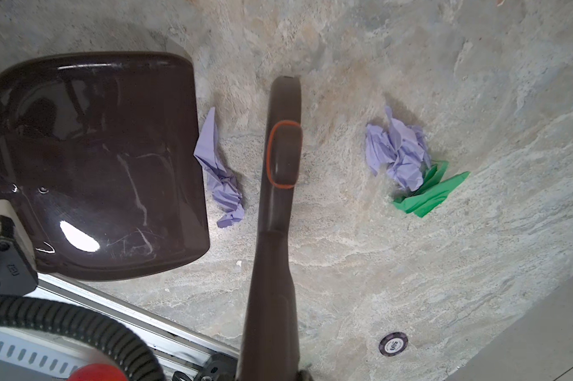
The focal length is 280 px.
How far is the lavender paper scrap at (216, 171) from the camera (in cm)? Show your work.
Physical span ~ 9.0 cm
Endpoints: (202, 124), (233, 224)
Apparent span = sqrt((233 - 202)**2 + (224 - 124)**2) = 105 px
Distance from the camera = focal length * physical span / apparent span = 280 * 9.0 / 105 = 24.0 cm
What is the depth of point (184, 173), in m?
0.246
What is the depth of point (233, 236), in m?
0.285
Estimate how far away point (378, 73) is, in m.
0.236
